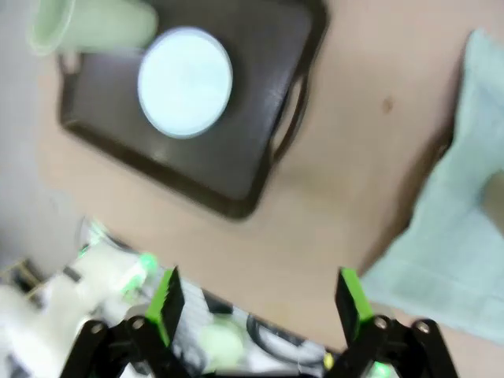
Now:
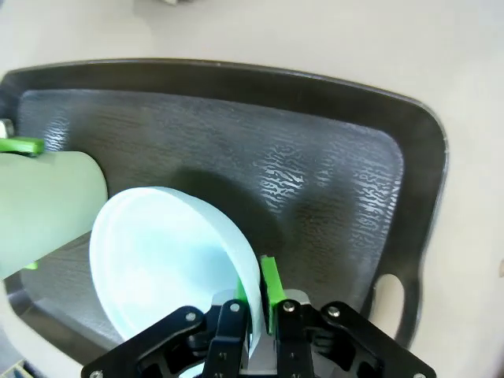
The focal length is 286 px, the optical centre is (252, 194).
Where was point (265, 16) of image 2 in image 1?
out of view
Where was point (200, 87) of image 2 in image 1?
out of view
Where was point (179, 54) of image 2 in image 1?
out of view
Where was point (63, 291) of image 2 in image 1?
[104, 104]
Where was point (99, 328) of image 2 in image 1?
[123, 127]
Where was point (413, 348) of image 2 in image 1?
[319, 150]
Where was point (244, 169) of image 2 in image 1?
[230, 22]
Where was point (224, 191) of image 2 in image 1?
[218, 33]
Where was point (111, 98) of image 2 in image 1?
out of view
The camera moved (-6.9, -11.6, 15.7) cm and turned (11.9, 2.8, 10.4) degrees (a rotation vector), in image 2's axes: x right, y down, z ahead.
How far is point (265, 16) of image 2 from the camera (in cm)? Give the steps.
In image 1: out of view, so can't triangulate
Depth by eye ≈ 16.0 cm
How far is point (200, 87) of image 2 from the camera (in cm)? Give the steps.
In image 1: out of view, so can't triangulate
Depth by eye ≈ 16.9 cm
